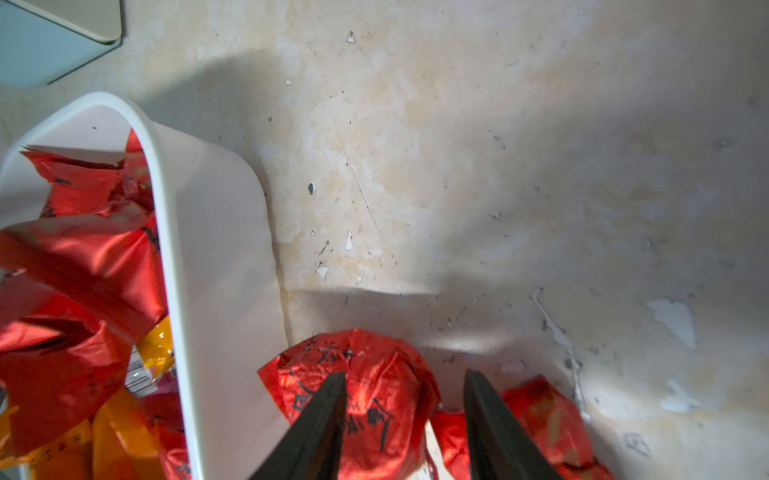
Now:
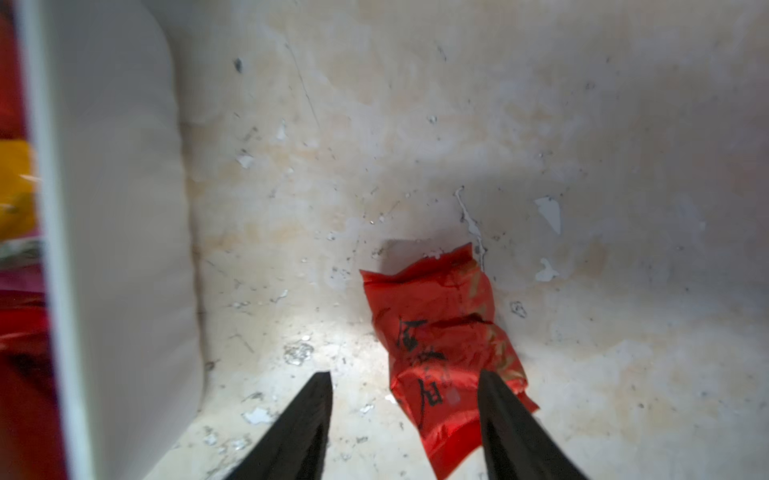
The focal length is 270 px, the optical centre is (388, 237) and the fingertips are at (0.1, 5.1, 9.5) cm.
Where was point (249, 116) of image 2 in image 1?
[323, 232]
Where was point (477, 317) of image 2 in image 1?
[566, 464]
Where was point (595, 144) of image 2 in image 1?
[745, 222]
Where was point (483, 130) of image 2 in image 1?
[561, 220]
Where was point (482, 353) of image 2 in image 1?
out of view
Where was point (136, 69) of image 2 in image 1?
[238, 225]
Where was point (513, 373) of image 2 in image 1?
out of view
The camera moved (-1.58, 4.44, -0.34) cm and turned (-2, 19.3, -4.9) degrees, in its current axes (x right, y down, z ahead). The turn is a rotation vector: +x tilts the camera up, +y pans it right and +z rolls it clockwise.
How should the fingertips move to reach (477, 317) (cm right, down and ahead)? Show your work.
Same point in image 1: (566, 464)
Lens distortion: small
Corrected for the turn = (566, 464) rotated by (2, -19.3, 4.9) degrees = (437, 429)
Parallax in y = 429 − 317 = 112 px
Pixels from centre = 429 − 237 = 192 px
Depth = (focal length × move down − pixels from centre × move ahead) ÷ parallax = (270 × 4.44 − 192 × (-0.34)) ÷ 112 = (1198.8 − (-65.28)) ÷ 112 = 1264.08 ÷ 112 = 11.3 cm
Right of the camera ≈ 3.7 cm
Down from the camera ≈ 3.1 cm
From the fingertips = (right, down, depth) − fingertips = (3.7, 3.1, 11.3) − (0.1, 5.1, 9.5) = (3.6, -2.0, 1.8) cm
Would closing now pinch that exact spot? no
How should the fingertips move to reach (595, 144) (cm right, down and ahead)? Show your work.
Same point in image 1: (745, 222)
Lens distortion: small
Corrected for the turn = (745, 222) rotated by (2, -19.3, 4.9) degrees = (568, 237)
Parallax in y = 237 − 144 = 93 px
Pixels from centre = 237 − 237 = 0 px
Depth = (focal length × move down − pixels from centre × move ahead) ÷ parallax = (270 × 4.44 − 0 × (-0.34)) ÷ 93 = (1198.8 − 0) ÷ 93 = 1198.8 ÷ 93 = 12.9 cm
Right of the camera ≈ 9.9 cm
Down from the camera ≈ -4.1 cm
From the fingertips = (right, down, depth) − fingertips = (9.9, -4.1, 12.9) − (0.1, 5.1, 9.5) = (9.8, -9.2, 3.4) cm
Would closing now pinch that exact spot? no
